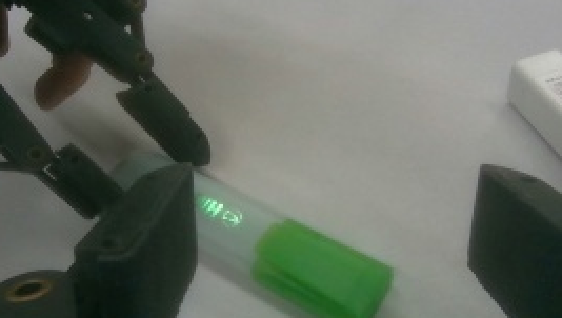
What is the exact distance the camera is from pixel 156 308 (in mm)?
74

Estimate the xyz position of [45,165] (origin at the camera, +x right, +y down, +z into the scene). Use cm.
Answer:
(-7.7, 0.2, 15.2)

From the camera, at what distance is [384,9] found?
0.811 feet

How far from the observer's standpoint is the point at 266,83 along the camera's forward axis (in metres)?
0.228

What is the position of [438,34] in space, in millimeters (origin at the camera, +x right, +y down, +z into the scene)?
(78, -61, 224)

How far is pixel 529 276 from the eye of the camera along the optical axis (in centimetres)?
7.7

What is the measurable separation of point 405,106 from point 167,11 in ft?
0.574

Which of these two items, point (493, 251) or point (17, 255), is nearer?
point (493, 251)

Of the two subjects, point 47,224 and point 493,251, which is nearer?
point 493,251

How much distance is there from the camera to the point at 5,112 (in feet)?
0.474

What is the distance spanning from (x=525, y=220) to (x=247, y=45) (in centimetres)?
19.8

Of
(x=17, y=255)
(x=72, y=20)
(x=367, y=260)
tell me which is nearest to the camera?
(x=367, y=260)

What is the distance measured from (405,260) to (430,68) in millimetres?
99

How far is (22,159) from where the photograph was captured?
147 mm

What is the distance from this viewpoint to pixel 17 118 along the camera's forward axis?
147mm

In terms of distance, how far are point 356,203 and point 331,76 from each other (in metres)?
0.075

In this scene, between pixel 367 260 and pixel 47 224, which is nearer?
pixel 367 260

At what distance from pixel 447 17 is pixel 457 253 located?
13.4 centimetres

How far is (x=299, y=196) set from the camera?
0.179m

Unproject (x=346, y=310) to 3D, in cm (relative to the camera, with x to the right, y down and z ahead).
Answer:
(1.9, 4.4, 13.2)

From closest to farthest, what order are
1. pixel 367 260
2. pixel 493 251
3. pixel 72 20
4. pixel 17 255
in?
pixel 493 251 < pixel 367 260 < pixel 72 20 < pixel 17 255

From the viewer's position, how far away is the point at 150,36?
27.9cm

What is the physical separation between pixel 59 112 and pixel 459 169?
204 mm
